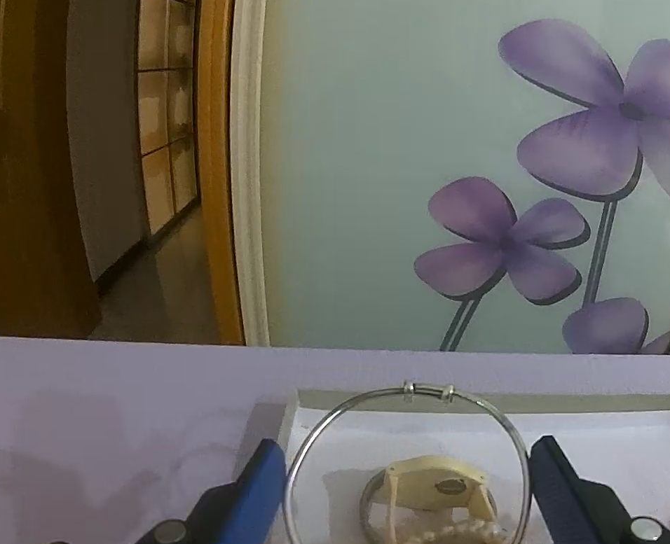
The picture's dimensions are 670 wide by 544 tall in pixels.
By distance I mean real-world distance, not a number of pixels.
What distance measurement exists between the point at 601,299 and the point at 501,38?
467mm

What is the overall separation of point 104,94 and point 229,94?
5.569 ft

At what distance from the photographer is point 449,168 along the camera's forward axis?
0.573 m

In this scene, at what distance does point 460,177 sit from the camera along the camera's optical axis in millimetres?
577

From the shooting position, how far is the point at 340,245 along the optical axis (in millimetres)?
635

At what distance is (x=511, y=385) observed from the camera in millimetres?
275

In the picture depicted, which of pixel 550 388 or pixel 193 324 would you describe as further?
pixel 193 324

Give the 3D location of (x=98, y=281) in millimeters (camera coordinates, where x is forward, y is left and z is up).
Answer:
(1881, 1163, -1)

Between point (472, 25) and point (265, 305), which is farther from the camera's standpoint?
point (265, 305)

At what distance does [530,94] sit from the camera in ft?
1.685

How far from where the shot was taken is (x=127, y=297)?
1.996 metres

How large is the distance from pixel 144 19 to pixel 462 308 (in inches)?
95.55

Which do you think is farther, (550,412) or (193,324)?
(193,324)

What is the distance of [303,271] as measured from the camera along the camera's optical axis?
0.656 meters

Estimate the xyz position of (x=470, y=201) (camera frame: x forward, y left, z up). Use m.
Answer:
(0.591, -0.190, 0.104)

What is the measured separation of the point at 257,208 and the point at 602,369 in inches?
18.88

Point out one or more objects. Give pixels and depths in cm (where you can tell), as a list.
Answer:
- cream watch (436,484): 17.2 cm
- grey metal ring (371,516)
- thin silver bangle (299,477)

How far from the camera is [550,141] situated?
53.9 cm
